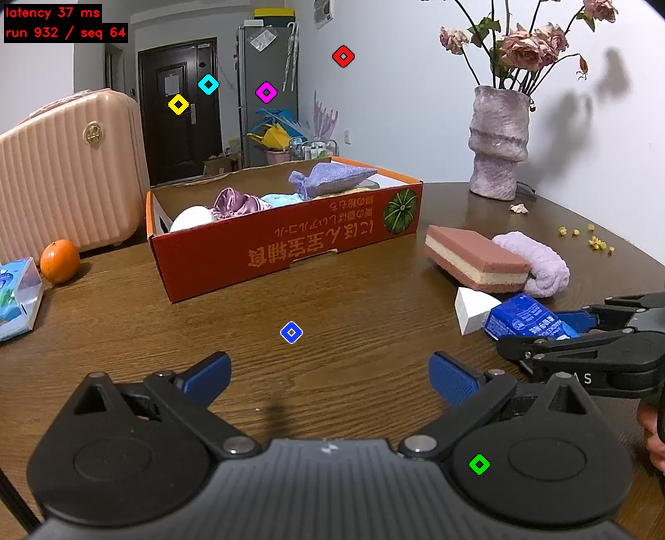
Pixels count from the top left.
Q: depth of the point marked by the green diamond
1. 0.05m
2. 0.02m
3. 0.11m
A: 1
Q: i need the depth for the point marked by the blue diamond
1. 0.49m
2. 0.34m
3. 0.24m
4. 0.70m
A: 3
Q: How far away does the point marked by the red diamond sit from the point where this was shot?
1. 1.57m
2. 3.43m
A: 1
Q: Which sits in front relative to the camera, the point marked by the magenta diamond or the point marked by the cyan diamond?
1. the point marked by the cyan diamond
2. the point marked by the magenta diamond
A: 2
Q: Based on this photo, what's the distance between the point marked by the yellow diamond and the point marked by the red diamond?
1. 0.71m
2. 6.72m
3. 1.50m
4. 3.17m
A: 4
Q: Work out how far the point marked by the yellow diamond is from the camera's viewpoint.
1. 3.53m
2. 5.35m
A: 1
